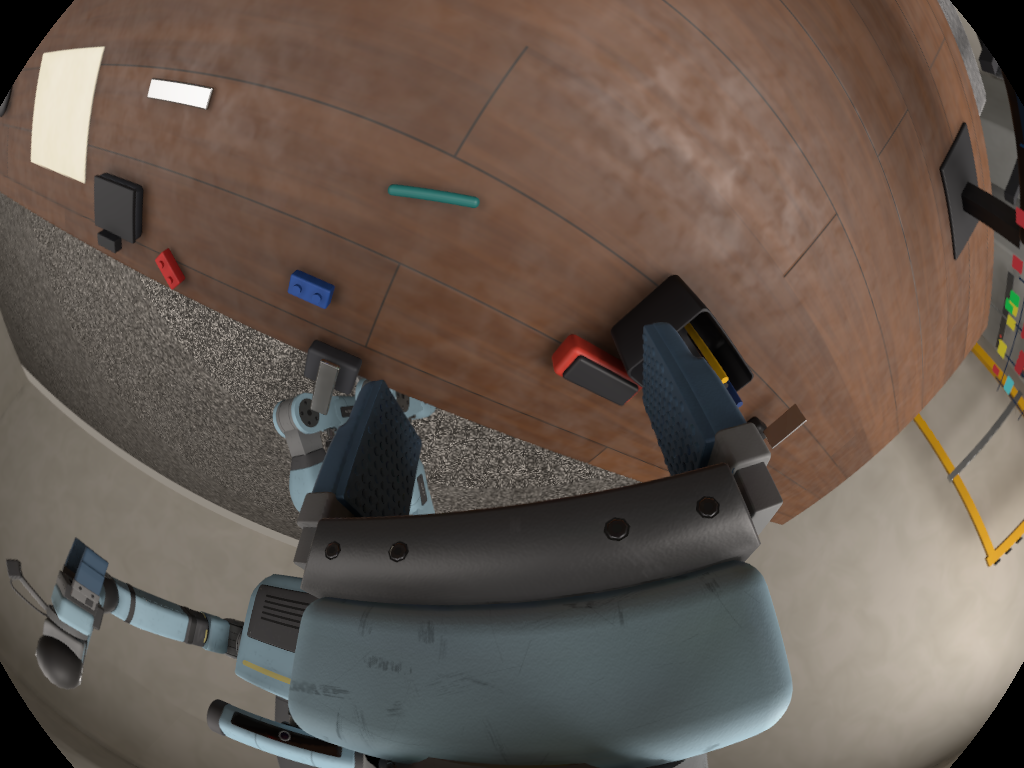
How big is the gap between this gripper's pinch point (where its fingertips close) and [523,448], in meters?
1.708

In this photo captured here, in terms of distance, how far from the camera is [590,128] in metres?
0.283

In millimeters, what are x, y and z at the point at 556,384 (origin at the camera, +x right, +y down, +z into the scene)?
(65, 1, 513)

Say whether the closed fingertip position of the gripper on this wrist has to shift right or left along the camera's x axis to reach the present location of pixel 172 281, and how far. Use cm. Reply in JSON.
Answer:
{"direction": "left", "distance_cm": 51.0}

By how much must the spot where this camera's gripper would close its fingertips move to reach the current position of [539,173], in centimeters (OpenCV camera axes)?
(2.6, -22.0, 18.6)

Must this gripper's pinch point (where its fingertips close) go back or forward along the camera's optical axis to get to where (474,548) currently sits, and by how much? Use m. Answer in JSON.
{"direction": "back", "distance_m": 0.070}

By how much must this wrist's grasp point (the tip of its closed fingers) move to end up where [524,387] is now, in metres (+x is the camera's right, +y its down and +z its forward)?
(0.016, 0.003, 0.385)

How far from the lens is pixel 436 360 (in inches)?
18.85

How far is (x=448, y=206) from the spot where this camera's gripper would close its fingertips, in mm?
292

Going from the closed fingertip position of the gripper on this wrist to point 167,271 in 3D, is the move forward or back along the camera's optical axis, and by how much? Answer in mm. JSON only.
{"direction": "forward", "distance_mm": 191}

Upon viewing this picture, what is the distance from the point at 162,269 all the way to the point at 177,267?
1.12 inches

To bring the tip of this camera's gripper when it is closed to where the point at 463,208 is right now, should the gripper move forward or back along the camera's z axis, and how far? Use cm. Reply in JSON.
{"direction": "forward", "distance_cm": 21.0}

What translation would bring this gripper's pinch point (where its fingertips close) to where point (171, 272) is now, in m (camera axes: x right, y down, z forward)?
(-0.506, -0.167, 0.193)

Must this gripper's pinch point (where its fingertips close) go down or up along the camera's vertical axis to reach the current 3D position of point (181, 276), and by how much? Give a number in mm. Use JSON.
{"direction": "up", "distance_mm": 164}

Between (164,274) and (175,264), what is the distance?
26 millimetres

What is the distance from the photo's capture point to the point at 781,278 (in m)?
0.386

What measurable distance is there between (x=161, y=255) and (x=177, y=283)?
0.053 meters

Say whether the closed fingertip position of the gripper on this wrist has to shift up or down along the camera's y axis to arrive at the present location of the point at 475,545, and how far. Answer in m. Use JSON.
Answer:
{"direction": "down", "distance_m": 0.028}

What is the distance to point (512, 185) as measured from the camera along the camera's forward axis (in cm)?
32.6

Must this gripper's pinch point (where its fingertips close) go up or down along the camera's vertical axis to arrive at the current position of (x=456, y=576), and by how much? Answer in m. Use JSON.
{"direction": "down", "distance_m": 0.033}
